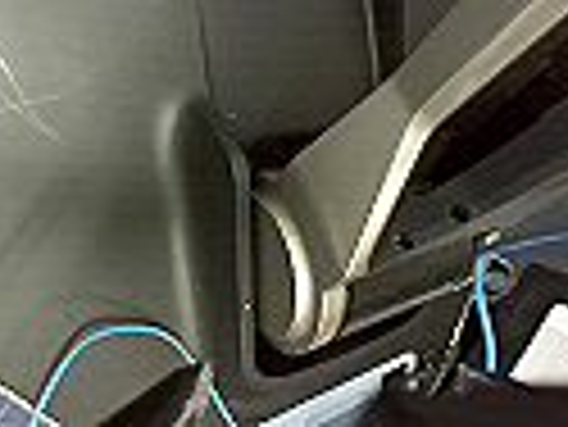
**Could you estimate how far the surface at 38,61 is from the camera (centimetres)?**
About 21.7 cm.

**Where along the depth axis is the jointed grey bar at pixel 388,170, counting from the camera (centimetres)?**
About 19.5 cm.

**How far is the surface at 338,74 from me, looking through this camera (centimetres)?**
About 37.2 cm.

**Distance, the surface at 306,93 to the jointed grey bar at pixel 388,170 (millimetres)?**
About 182 mm.

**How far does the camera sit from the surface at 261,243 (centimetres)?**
About 26.2 cm.

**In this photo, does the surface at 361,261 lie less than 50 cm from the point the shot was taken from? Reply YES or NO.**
YES.

